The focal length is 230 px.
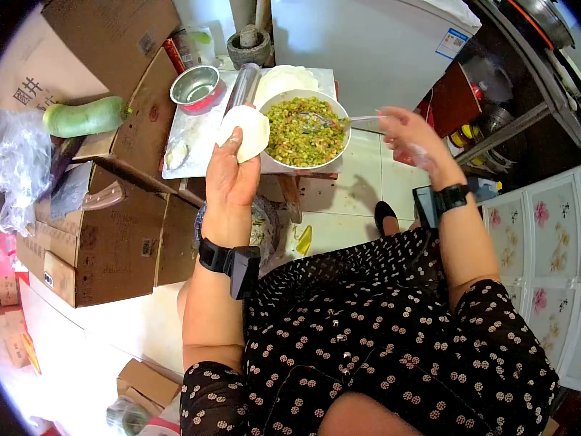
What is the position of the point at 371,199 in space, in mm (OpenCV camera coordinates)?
(337, -76, 894)

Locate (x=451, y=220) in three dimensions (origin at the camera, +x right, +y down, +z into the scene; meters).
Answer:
(0.253, 0.004, 0.288)

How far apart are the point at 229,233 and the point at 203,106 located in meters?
0.35

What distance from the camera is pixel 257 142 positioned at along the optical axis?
301mm

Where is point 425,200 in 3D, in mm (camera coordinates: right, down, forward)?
(212, -29, 308)

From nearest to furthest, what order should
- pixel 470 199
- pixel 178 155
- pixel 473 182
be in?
pixel 470 199 → pixel 178 155 → pixel 473 182

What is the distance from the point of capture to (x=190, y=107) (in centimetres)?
42.8

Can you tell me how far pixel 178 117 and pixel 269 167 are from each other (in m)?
0.28

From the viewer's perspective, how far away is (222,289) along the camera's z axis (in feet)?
0.91

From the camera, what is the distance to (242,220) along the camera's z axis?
0.942ft

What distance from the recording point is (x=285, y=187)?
2.026 feet

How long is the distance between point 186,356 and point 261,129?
1.125 ft

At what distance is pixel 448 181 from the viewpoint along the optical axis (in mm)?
287

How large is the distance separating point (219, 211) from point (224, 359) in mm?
194

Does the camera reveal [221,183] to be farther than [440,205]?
No

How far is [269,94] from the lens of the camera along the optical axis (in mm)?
506

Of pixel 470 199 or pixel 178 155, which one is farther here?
pixel 178 155

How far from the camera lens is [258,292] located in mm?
459

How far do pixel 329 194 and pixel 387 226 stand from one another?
267mm

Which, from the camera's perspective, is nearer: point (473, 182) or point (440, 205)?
point (440, 205)

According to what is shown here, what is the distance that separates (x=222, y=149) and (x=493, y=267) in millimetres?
422

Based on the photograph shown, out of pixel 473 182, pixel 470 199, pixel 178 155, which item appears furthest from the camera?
pixel 473 182

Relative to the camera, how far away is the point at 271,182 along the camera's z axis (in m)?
0.62
